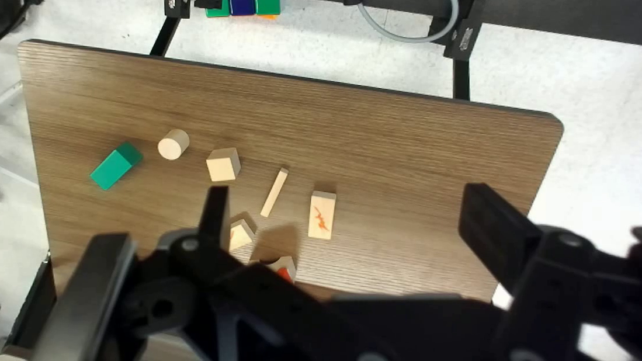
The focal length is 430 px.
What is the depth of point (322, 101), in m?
0.476
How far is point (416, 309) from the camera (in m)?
0.090
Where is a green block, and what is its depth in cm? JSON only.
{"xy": [125, 157], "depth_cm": 52.9}
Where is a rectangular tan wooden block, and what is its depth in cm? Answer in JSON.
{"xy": [322, 199], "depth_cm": 51.0}
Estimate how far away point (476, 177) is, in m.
0.475
